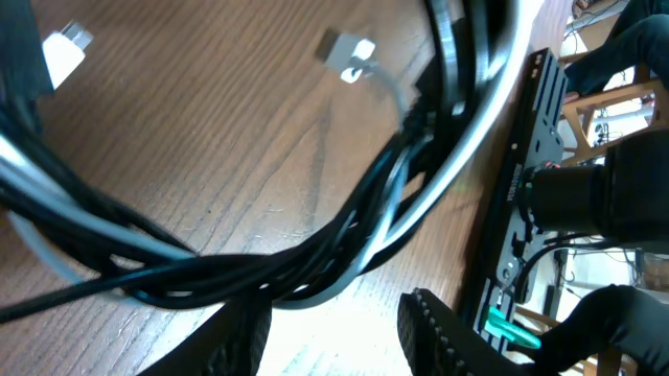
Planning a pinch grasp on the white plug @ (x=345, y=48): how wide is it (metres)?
0.033 m
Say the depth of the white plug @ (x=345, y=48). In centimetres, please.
25.4 cm
